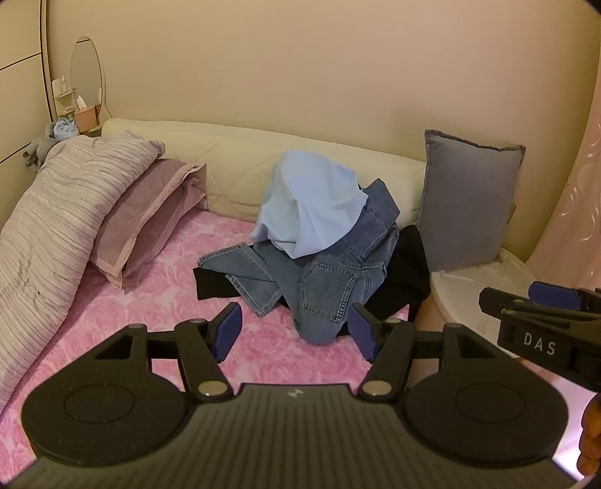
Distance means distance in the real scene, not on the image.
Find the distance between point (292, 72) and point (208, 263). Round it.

26 in

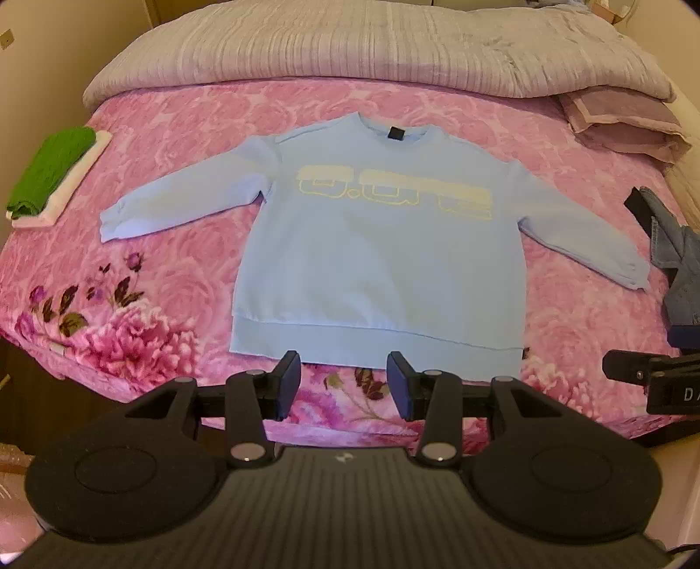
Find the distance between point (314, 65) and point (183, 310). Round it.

28 in

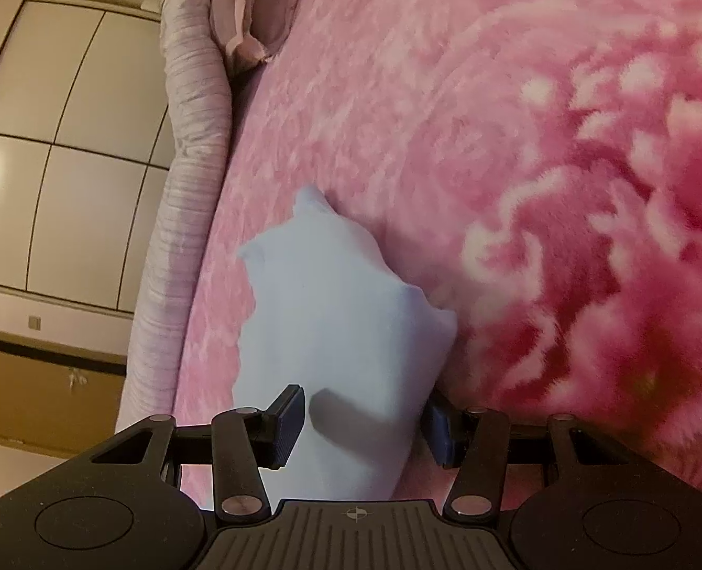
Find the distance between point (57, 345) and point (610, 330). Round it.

96 in

